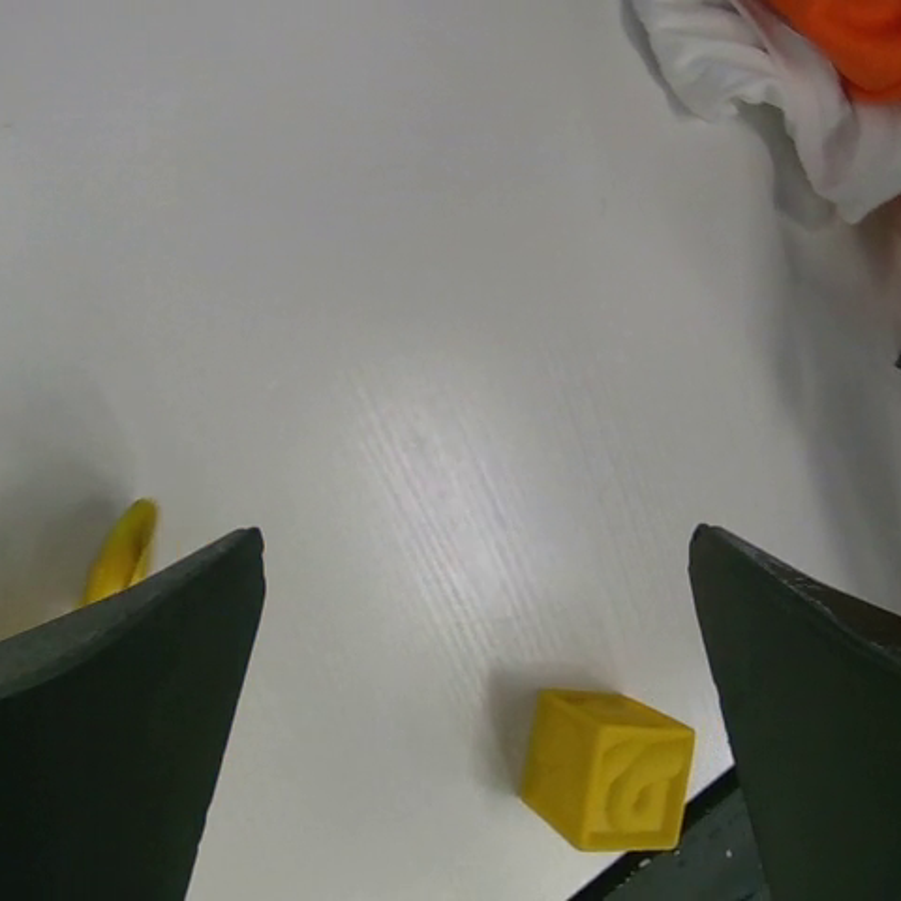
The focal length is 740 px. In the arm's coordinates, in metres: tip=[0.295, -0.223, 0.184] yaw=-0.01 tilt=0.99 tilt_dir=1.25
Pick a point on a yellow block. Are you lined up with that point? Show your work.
Yellow block: at (609, 759)
Where the gripper would land, going straight down: (302, 514)
Gap right in the image: about 0.122 m
Gap up in the image: about -0.106 m
Image right, in the arm's axes = (cos(yaw), sin(yaw)) = (cos(-0.01), sin(-0.01)) = (1.000, -0.010)
Image up, in the arm's axes = (-sin(yaw), cos(yaw)) = (0.010, 1.000)
Move = gap right * image right + gap up * image up = 0.122 * (1.000, -0.010) + (-0.106) * (0.010, 1.000) = (0.121, -0.107) m
New position = tip + move = (0.295, -0.223) + (0.121, -0.107) = (0.416, -0.330) m
Distance to move = sqrt(0.121^2 + (-0.107)^2) = 0.162 m
Lined up (within 0.02 m)? 0.162 >= 0.02, so no
